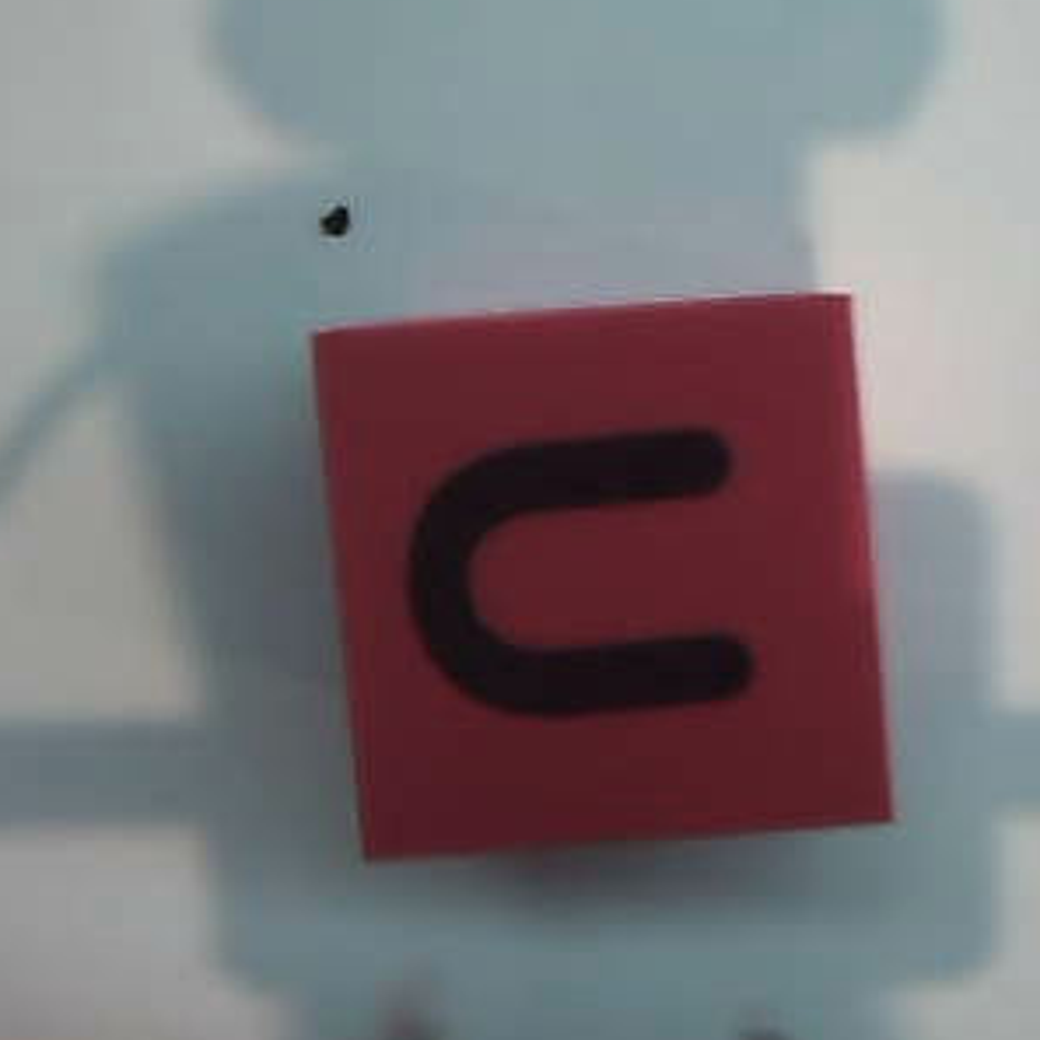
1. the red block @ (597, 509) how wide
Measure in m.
0.05m.
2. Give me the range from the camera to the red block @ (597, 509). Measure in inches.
6in.
